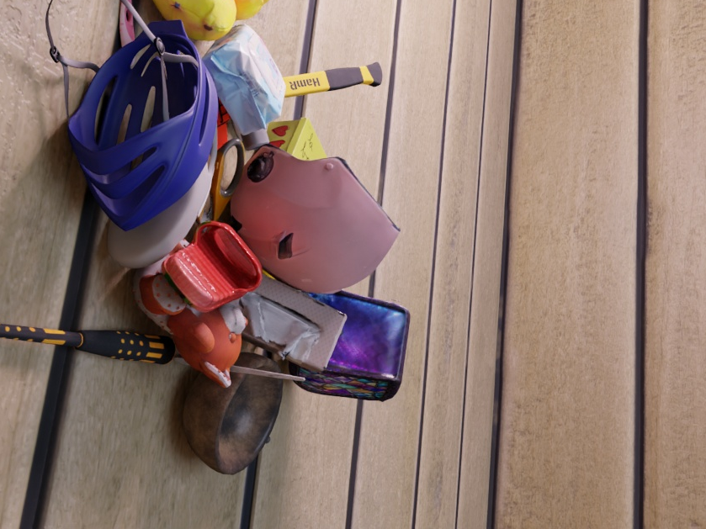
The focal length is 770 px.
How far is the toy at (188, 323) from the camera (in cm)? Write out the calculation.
Edges: (135, 276), (239, 355)
Physical span ≈ 15.7 cm
Span in the image = √((239 - 135)² + (355 - 276)²) = 131 px
Distance = focal length · physical span / span in the image = 770 · 15.7 / 131 = 92.3 cm
